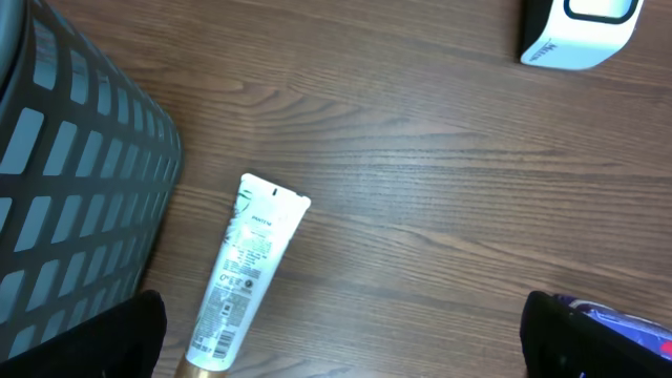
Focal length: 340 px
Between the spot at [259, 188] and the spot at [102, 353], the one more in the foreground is the spot at [102, 353].
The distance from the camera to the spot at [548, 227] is thirty-nine centimetres.
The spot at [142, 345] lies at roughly eight centimetres from the camera.
